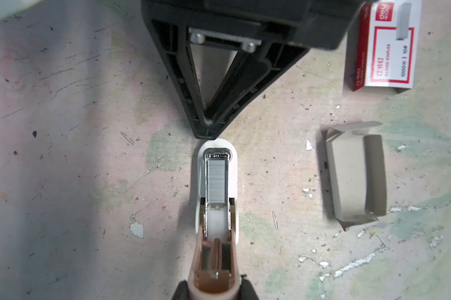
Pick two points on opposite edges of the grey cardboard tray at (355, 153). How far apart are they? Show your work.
Physical size ≈ 3.6 cm
Edges: (330, 178), (385, 173)
Apparent size = √((385 - 330)² + (178 - 173)²) = 55 px
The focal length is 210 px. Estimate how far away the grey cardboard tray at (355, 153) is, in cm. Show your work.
Depth = focal length · physical size / apparent size = 210 · 3.6 / 55 = 13.7 cm
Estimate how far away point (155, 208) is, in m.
0.160
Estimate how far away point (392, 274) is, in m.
0.155
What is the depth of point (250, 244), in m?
0.158
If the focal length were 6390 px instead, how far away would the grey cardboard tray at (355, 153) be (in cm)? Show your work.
Depth = focal length · physical size / apparent size = 6390 · 3.6 / 55 = 418.3 cm
